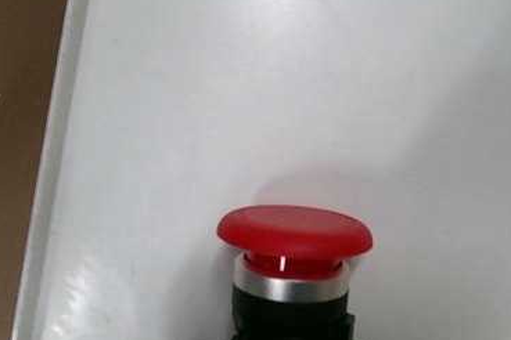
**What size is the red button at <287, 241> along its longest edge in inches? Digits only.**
1.4

